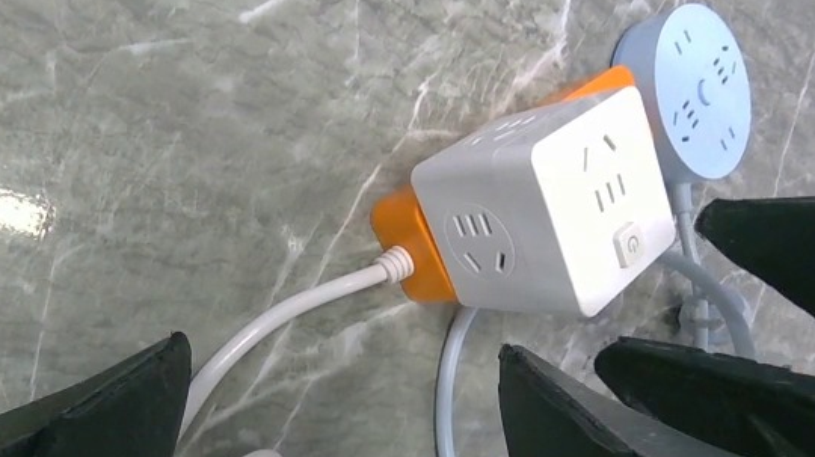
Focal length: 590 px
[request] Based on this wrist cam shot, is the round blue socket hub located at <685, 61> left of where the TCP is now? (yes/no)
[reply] no
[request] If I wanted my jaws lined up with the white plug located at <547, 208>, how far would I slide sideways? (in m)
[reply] right 0.058 m
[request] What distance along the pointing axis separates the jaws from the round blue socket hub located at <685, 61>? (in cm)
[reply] around 22.3 cm
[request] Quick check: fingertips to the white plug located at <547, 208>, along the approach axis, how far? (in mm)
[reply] around 47 mm
